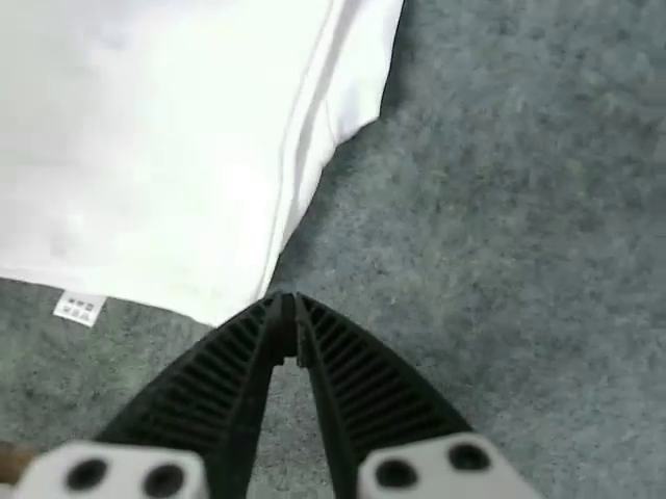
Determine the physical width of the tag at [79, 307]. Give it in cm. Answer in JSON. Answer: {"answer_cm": 1.6}
